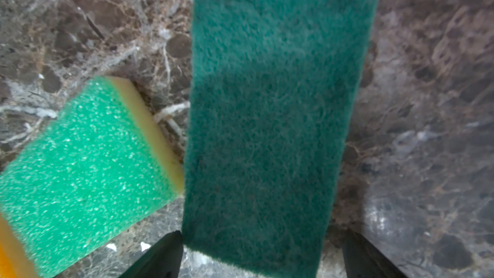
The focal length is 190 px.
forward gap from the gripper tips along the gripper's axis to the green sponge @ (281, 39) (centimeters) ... 2
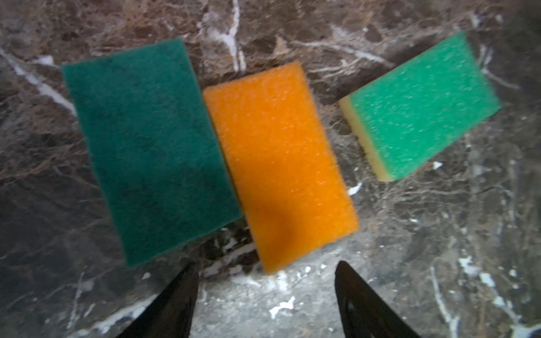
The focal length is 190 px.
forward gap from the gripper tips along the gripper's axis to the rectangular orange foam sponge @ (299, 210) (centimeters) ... 4
